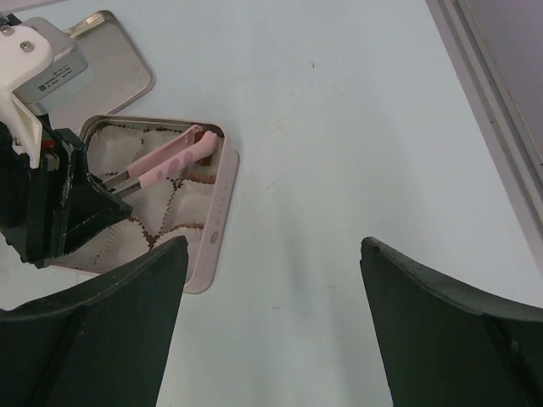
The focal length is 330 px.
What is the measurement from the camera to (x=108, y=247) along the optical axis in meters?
0.361

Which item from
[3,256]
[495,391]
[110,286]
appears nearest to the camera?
[495,391]

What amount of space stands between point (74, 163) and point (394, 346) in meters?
0.216

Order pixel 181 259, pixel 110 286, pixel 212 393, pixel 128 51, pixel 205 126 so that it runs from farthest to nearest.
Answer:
pixel 128 51
pixel 205 126
pixel 212 393
pixel 181 259
pixel 110 286

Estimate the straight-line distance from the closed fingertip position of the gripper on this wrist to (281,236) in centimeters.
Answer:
21.9

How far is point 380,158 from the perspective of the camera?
38.1cm

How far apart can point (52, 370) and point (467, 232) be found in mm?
371

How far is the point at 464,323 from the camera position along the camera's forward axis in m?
0.067

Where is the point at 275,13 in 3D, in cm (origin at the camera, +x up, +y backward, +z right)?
(27.4, -46.9, 0.0)

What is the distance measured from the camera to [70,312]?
0.067m

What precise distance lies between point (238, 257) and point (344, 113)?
0.703ft

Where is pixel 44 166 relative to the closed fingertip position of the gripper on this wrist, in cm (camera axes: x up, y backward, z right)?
(4.1, -5.0, -13.9)

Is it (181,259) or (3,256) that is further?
(3,256)

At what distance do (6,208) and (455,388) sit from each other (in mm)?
254

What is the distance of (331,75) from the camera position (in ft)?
1.392

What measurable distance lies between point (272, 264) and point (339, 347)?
0.350ft

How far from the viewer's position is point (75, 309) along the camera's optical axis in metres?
0.070

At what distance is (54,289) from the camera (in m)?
0.382

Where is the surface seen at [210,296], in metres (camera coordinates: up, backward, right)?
(-0.098, -0.357, -0.069)

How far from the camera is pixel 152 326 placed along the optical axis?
0.108 metres

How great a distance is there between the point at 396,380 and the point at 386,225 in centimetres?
26.6

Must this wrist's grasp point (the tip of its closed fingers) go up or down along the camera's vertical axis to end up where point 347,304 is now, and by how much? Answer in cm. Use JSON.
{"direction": "down", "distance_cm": 8.4}

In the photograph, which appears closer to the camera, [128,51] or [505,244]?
[505,244]

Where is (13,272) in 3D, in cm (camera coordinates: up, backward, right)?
(-8.1, -39.6, -31.7)

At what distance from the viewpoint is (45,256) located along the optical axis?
23.2 cm

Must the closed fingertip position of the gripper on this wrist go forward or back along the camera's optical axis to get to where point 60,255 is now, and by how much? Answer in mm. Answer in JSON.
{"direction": "forward", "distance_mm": 88}

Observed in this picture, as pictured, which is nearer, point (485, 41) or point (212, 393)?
point (212, 393)
